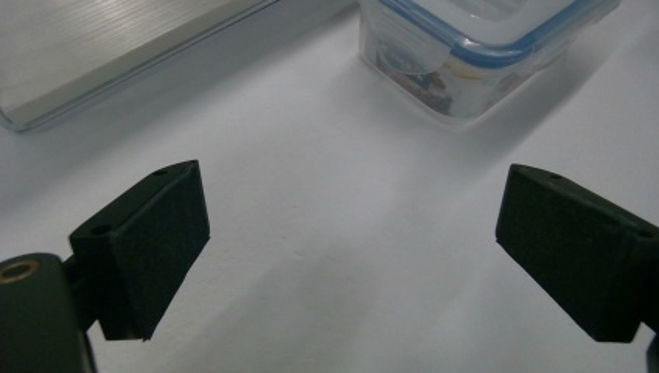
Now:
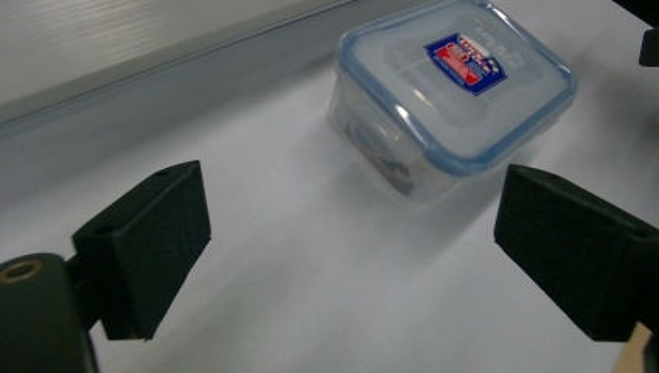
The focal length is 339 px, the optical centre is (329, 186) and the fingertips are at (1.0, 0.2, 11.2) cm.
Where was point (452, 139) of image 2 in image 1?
[487, 33]
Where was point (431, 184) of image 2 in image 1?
[470, 92]
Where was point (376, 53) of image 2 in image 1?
out of view
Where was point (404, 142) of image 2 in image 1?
[430, 44]
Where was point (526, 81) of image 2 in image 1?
out of view
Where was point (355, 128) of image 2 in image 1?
[384, 54]
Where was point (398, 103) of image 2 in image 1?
[418, 6]
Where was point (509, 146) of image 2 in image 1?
[552, 30]
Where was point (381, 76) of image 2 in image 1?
out of view
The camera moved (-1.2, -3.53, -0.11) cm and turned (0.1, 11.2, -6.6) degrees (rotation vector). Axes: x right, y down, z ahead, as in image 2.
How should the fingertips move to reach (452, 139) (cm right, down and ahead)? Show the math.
Match in image 1: (487, 33)
Lens distortion: small
With the camera's turn undone = (487, 33) rotated by (-0.1, -11.2, 6.6) degrees = (427, 59)
Disparity in y = 59 - 139 = -80 px
Pixels from centre = 59 - 186 = -127 px
Depth = (focal length · move down - pixels from centre · move ahead) / disparity = (339 · (-3.53) - (-127) · (-0.11)) / (-80) = (-1196.67 - 13.97) / (-80) = -1210.64 / (-80) = 15.1 cm
Right of the camera = (x - centre x) · depth / focal length = (452 - 329) · 15.1 / 339 = 5.5 cm
Down from the camera = (y - centre y) · depth / focal length = (139 - 186) · 15.1 / 339 = -2.1 cm
Offset = (right, down, depth) - fingertips = (5.5, -2.1, 15.1) - (1.0, 0.2, 11.2) = (4.5, -2.3, 3.9) cm
Between the fingers? no
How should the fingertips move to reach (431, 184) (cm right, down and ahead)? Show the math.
Match in image 1: (470, 92)
Lens distortion: small
With the camera's turn undone = (470, 92) rotated by (-0.1, -11.2, 6.6) degrees = (406, 110)
Disparity in y = 110 - 184 = -74 px
Pixels from centre = 110 - 186 = -76 px
Depth = (focal length · move down - pixels from centre · move ahead) / disparity = (339 · (-3.53) - (-76) · (-0.11)) / (-74) = (-1196.67 - 8.36) / (-74) = -1205.03 / (-74) = 16.3 cm
Right of the camera = (x - centre x) · depth / focal length = (431 - 329) · 16.3 / 339 = 4.9 cm
Down from the camera = (y - centre y) · depth / focal length = (184 - 186) · 16.3 / 339 = -0.1 cm
Offset = (right, down, depth) - fingertips = (4.9, -0.1, 16.3) - (1.0, 0.2, 11.2) = (3.9, -0.3, 5.1) cm
Between the fingers? no
